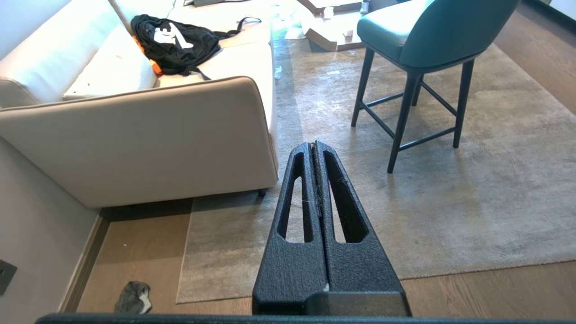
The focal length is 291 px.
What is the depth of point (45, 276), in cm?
103.2
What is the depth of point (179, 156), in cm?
104.4
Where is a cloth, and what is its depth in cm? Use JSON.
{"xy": [132, 297], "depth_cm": 111.1}
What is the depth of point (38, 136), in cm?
93.2
